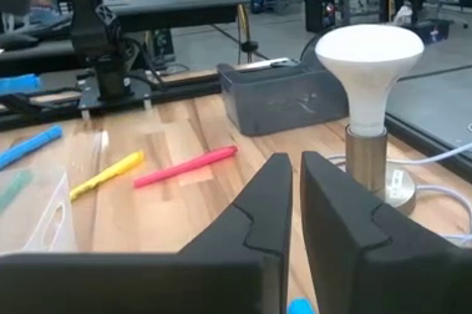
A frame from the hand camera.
Looking at the gripper, is the pink marker off to its left or its right? Left, I think.
In this image, how far are the gripper's fingertips from the lamp? About 24.7 cm from the lamp.
How far is the pink marker from me, looking through this camera? The camera is 52.3 cm from the pink marker.
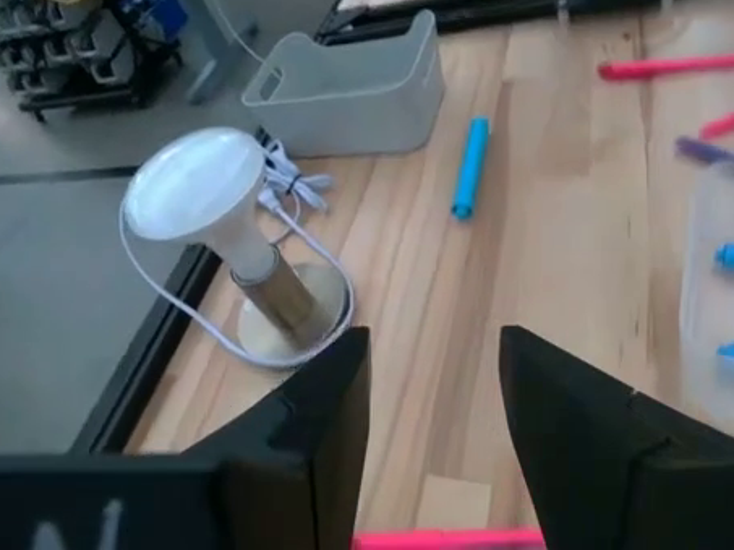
Looking at the gripper, is the blue marker at <472, 167> off to its left or its right? Right, I think.
How far is the blue marker at <472, 167> from me, looking through this camera? The camera is 47.5 cm from the blue marker at <472, 167>.
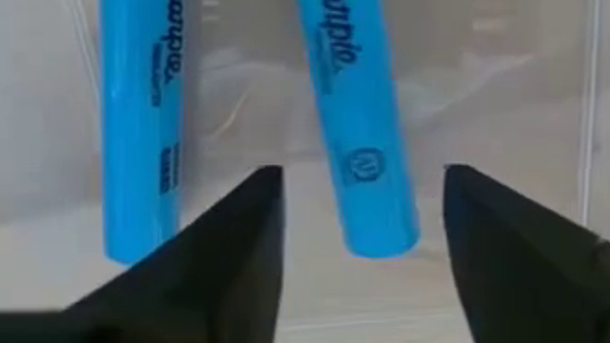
How far is the blue marker at <332, 23> from me, looking through this camera? The camera is 11.3 cm from the blue marker at <332, 23>.
